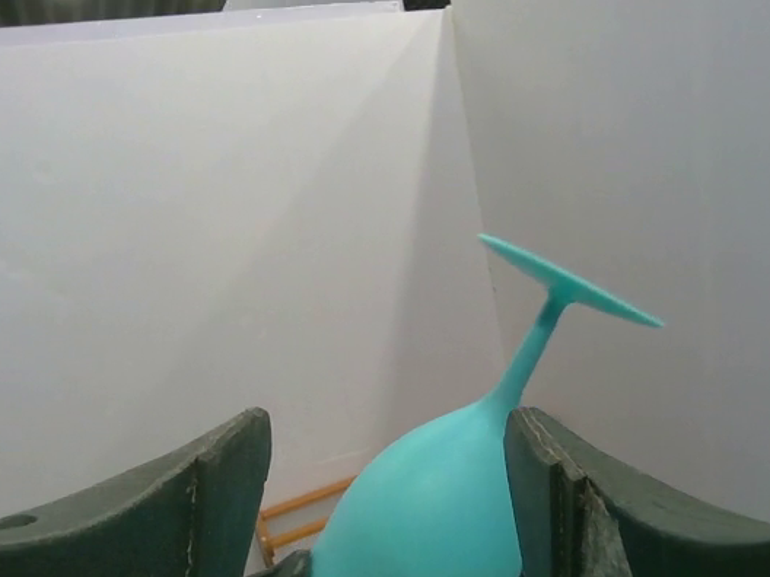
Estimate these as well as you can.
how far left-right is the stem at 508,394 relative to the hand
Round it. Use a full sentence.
To be in line with the stem at 508,394, the fingertips should slide 4 cm right.
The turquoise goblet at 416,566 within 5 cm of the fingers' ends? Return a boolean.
false
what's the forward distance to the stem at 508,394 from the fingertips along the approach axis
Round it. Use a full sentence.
The along-axis distance from the fingertips to the stem at 508,394 works out to 4 cm.
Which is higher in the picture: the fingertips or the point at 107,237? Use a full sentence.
The point at 107,237 is higher in the picture.
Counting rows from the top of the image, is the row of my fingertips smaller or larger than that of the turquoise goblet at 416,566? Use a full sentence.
The row number is smaller for the fingertips.
